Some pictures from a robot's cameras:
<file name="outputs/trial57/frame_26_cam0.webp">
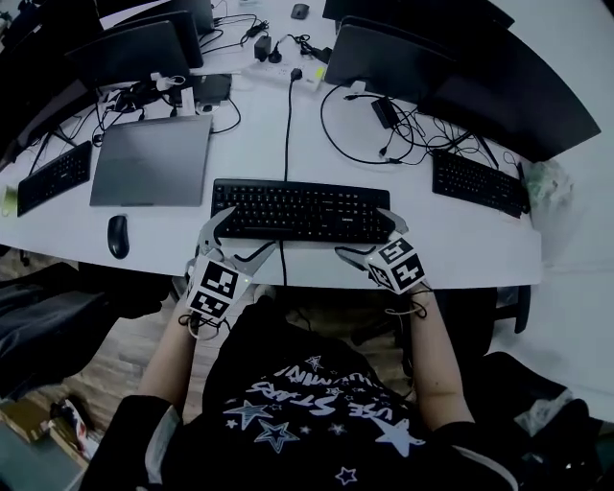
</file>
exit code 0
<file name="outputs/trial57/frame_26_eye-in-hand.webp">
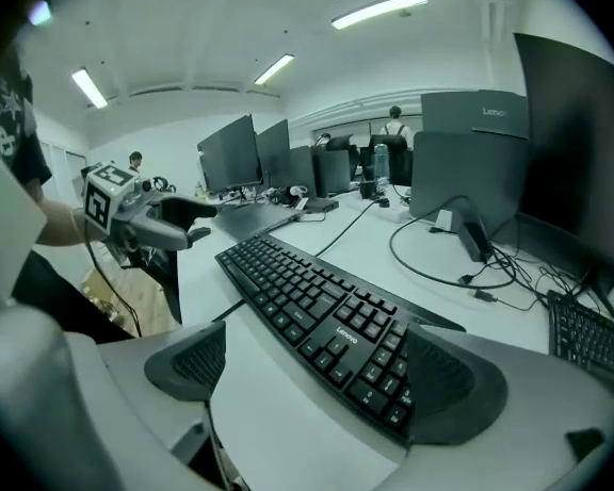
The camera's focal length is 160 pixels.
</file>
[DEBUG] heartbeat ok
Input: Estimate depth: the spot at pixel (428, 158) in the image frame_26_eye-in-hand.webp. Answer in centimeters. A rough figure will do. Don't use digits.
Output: thirty-two centimetres
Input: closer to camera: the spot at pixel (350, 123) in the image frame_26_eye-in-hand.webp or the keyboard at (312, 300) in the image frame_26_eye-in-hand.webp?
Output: the keyboard at (312, 300) in the image frame_26_eye-in-hand.webp
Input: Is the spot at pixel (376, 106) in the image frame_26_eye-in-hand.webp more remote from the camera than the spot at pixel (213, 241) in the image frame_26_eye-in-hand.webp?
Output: yes
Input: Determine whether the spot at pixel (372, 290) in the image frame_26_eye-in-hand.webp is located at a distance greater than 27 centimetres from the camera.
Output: no
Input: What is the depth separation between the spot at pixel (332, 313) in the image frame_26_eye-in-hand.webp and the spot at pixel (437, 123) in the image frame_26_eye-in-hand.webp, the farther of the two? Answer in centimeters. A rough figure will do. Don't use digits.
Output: twenty centimetres
